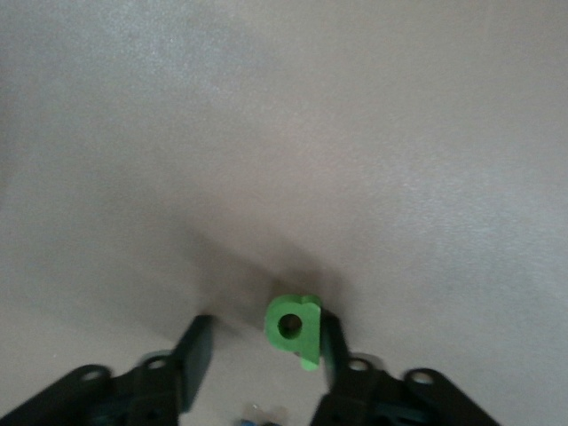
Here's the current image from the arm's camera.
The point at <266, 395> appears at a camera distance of 162 millimetres.
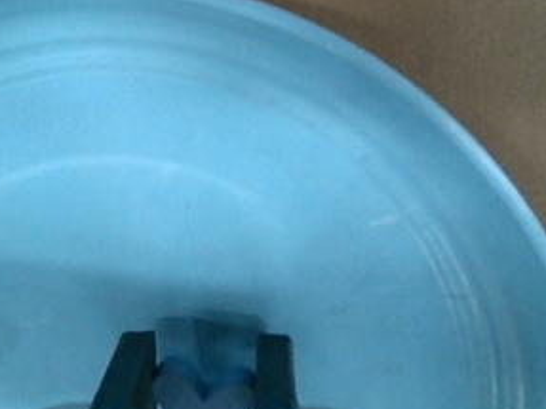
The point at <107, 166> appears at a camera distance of 160 millimetres.
